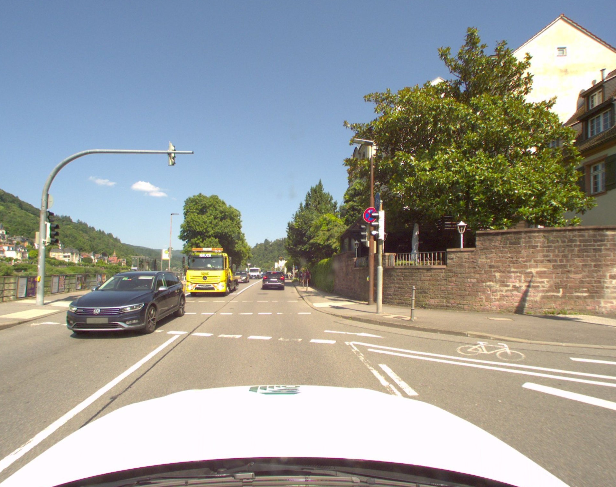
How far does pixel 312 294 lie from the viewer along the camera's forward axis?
737 inches

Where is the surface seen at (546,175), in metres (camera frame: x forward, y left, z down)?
(11.61, -7.78, -2.17)

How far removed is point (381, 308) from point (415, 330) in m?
3.91

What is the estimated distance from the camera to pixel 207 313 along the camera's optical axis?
34.7 ft

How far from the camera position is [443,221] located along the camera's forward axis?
17.6 meters

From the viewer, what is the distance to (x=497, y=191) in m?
11.4

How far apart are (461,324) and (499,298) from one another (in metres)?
2.98

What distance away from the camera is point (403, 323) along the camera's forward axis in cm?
796

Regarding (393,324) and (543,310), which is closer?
(393,324)

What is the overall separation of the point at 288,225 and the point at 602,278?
29.9 m

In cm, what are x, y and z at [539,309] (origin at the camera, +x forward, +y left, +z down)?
(980, -658, 191)

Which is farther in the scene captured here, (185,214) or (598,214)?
(185,214)

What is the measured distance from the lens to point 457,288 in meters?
10.7

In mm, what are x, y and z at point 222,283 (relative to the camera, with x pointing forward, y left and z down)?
(17534, 5019, 2323)

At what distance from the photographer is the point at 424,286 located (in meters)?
11.3

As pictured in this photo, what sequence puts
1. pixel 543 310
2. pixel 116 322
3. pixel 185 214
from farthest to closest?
pixel 185 214 → pixel 543 310 → pixel 116 322

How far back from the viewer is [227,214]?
61.7 m

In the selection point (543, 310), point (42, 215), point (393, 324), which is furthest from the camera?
point (42, 215)

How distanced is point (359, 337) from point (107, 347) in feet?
17.6

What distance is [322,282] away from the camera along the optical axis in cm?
2525

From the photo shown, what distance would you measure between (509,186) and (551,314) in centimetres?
407

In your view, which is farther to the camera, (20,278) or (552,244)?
(20,278)

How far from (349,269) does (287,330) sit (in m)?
9.82
